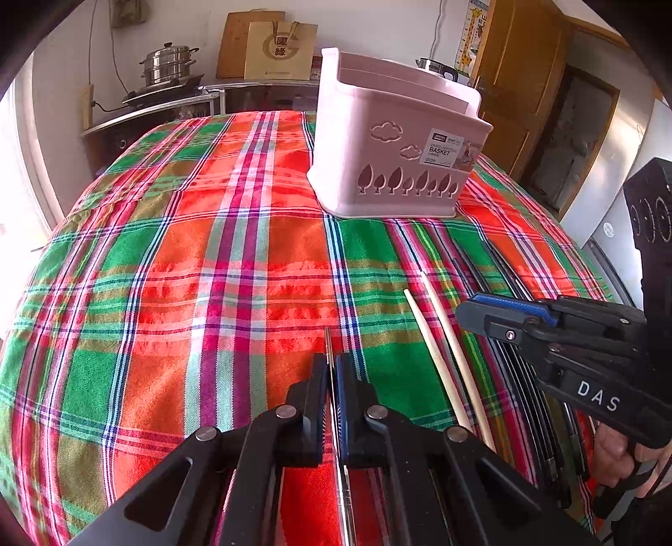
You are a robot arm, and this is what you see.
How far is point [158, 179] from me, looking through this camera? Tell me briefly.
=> Looks like 8.6 inches.
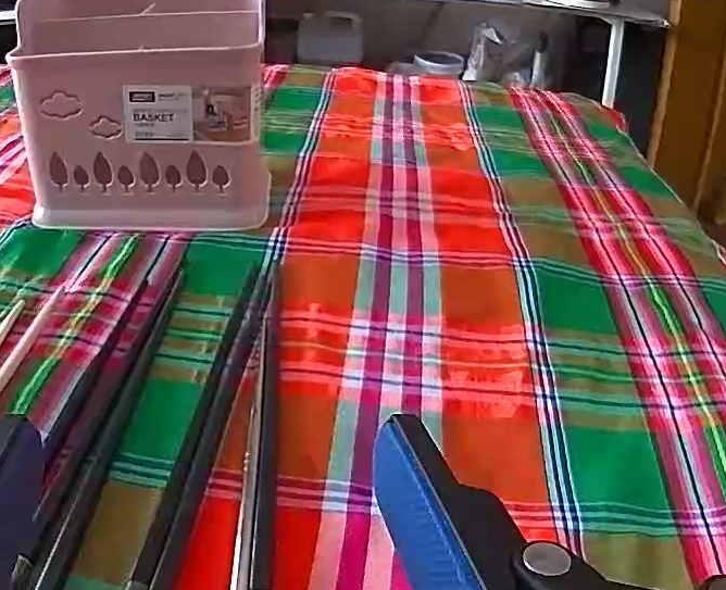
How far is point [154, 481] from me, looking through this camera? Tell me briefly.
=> Looks like 9.0 inches.
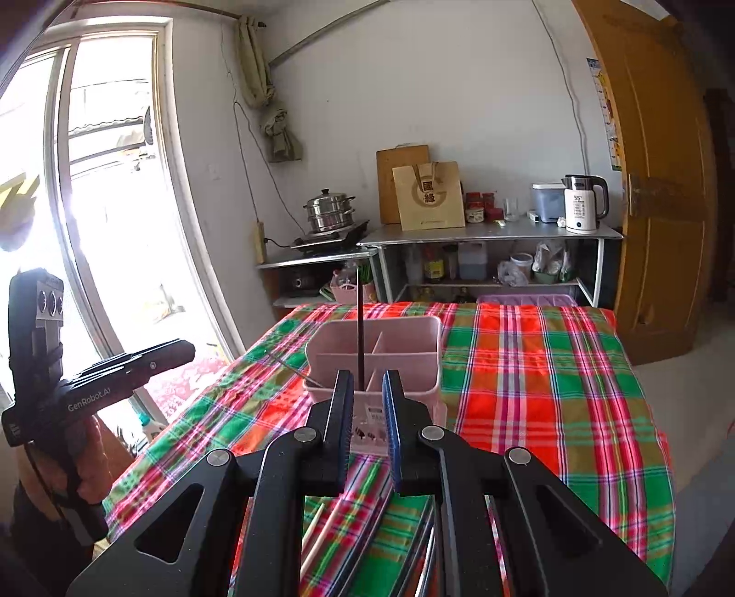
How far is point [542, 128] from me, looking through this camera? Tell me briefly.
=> Looks like 41.1 inches.
